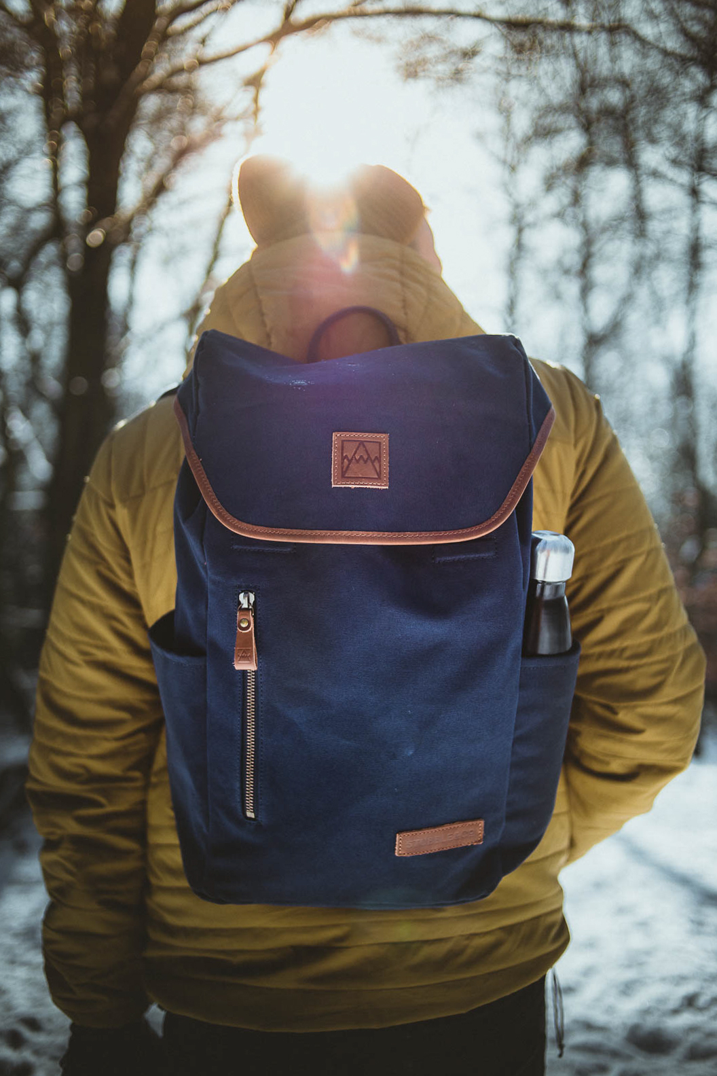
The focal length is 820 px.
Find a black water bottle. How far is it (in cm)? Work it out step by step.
Location: (548, 595)
Endpoints: (545, 653), (551, 530)
Size in the image = √((551 − 545)² + (653 − 530)²) = 123 px
Actual size ≈ 9.8 cm
Distance from the camera = focal length × actual size ÷ size in the image = 820 × 9.8 ÷ 123 = 65.3 cm
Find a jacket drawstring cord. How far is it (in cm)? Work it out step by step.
Location: (558, 1013)
Endpoints: (554, 967), (561, 1055)
Size in the image = √((561 − 554)² + (1055 − 967)²) = 88 px
Actual size ≈ 8.7 cm
Distance from the camera = focal length × actual size ÷ size in the image = 820 × 8.7 ÷ 88 = 81.1 cm
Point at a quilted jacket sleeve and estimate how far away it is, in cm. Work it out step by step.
Location: (96, 769)
Endpoints: (92, 1024), (108, 442)
Size in the image = √((108 − 92)² + (1024 − 442)²) = 582 px
Actual size ≈ 52.0 cm
Distance from the camera = focal length × actual size ÷ size in the image = 820 × 52.0 ÷ 582 = 73.3 cm
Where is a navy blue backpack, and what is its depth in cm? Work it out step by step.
Location: (357, 628)
Endpoints: (357, 907), (361, 356)
Size in the image = √((361 − 357)² + (907 − 356)²) = 551 px
Actual size ≈ 40.1 cm
Distance from the camera = focal length × actual size ÷ size in the image = 820 × 40.1 ÷ 551 = 59.7 cm
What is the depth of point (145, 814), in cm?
76.1
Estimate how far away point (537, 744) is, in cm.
66.4
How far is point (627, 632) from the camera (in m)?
0.733
